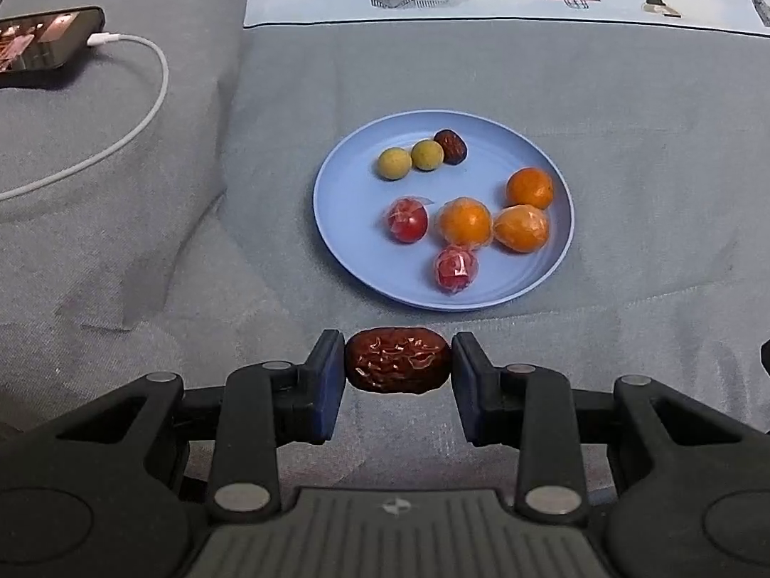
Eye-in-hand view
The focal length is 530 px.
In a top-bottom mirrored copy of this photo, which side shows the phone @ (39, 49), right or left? Left.
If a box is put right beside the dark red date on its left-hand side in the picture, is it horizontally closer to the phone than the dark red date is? Yes.
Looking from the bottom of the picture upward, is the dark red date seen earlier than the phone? Yes.
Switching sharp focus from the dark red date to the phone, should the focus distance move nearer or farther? Farther.
